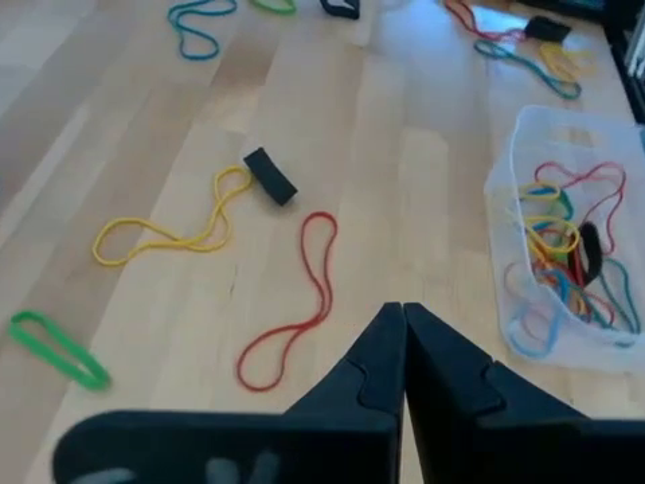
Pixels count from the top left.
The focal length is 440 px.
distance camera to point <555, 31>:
54.6 cm
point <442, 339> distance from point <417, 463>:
22.0 cm
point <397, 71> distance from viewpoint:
47.1 cm
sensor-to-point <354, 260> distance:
33.6 cm
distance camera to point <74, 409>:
25.7 cm
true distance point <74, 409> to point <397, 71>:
42.0 cm
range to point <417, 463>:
26.3 cm
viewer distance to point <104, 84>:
39.8 cm
